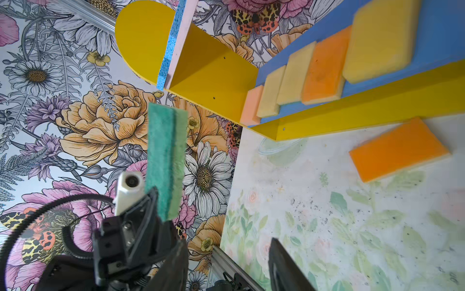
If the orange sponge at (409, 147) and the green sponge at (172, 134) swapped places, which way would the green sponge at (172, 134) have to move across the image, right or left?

right

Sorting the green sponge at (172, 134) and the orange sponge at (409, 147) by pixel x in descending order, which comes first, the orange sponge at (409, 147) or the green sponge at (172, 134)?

the orange sponge

